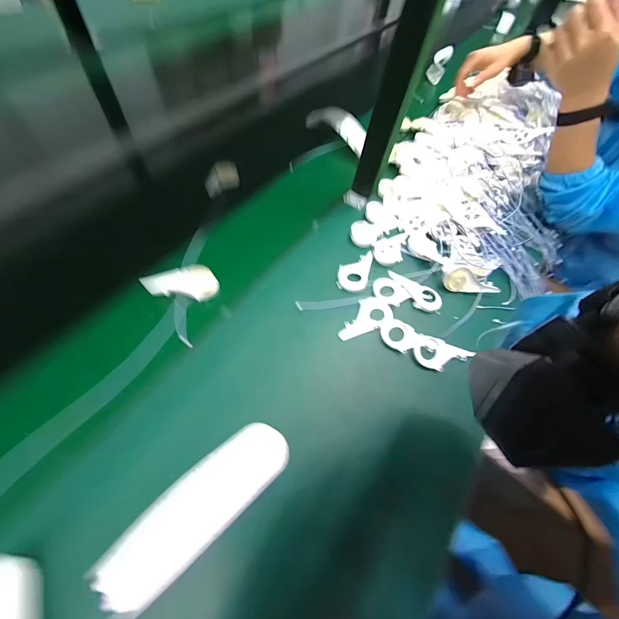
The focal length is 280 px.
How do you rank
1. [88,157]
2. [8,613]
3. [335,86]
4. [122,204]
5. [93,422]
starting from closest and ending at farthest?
[8,613]
[93,422]
[88,157]
[122,204]
[335,86]

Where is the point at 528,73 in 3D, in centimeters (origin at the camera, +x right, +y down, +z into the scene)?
(52.6, -56.8, 68.5)

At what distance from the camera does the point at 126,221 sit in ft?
2.27

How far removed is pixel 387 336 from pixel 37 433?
45.7 cm

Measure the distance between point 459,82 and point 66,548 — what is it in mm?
1082

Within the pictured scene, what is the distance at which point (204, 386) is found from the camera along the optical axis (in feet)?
1.44

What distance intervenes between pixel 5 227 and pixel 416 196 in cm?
74.7

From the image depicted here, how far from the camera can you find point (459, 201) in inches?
22.07

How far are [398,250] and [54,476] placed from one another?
0.56 meters

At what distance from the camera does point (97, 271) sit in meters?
0.64

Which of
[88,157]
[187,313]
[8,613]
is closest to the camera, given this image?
[8,613]

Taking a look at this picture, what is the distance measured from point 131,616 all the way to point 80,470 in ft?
0.52

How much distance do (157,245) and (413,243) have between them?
0.66 meters

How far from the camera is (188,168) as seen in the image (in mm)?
782

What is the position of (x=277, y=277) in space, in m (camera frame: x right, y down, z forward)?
(-0.057, -0.057, 0.502)

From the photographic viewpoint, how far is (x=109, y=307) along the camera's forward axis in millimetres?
665

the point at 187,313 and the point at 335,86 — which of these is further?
the point at 335,86

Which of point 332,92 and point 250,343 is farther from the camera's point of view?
point 332,92

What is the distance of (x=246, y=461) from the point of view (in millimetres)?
306

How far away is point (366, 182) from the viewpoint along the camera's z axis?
0.54m

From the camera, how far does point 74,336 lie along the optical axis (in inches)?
22.86

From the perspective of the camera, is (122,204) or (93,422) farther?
(122,204)

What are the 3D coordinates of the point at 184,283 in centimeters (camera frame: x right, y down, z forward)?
(-18.7, -3.9, 42.6)
